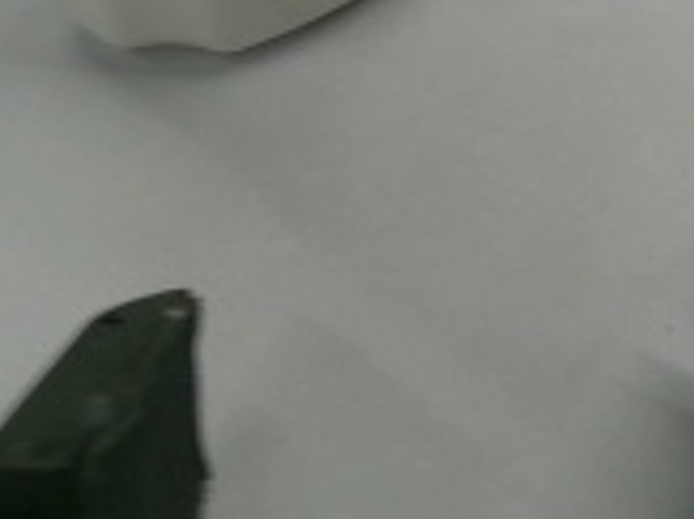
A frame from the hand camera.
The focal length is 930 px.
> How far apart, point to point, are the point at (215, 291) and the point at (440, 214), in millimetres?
31 mm
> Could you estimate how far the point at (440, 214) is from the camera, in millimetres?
124 mm
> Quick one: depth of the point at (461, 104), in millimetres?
132 mm
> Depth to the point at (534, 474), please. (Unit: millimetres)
107 mm
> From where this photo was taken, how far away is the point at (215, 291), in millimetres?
120 mm
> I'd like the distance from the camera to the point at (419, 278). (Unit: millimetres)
119 mm
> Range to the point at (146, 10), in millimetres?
128 mm
